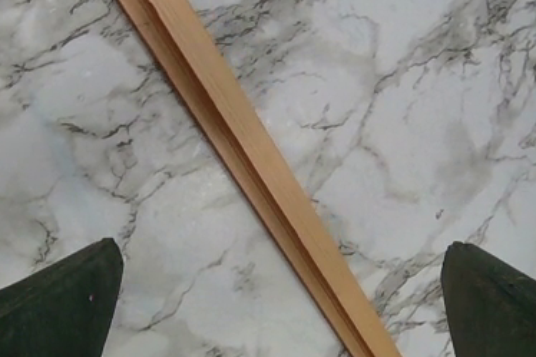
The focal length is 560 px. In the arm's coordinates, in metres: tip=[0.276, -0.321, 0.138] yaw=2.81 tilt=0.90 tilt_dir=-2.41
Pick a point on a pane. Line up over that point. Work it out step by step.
Pane: at (19, 134)
Spot straight below the gripper: (153, 201)
Offset right in the picture ≈ -0.053 m
Offset up in the picture ≈ 0.031 m
Picture right, in the arm's axes = (cos(yaw), sin(yaw)) = (cos(2.81), sin(2.81)) = (-0.946, 0.326)
Picture up, in the arm's axes = (-sin(yaw), cos(yaw)) = (-0.326, -0.946)
Move = offset right * picture right + offset up * picture up = -0.053 * (-0.946, 0.326) + 0.031 * (-0.326, -0.946) = (0.040, -0.047) m
Goal = tip + move = (0.276, -0.321) + (0.040, -0.047) = (0.316, -0.368) m
Distance to move = sqrt(0.040^2 + (-0.047)^2) = 0.062 m
Lined up before moving (within 0.02 m)? 0.062 >= 0.02, so no
